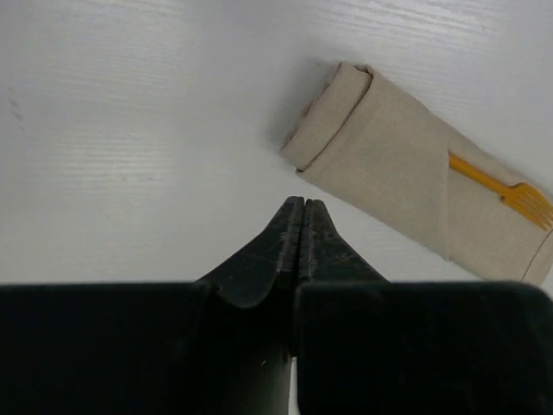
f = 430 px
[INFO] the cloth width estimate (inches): 3.2
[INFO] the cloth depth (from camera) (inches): 10.7
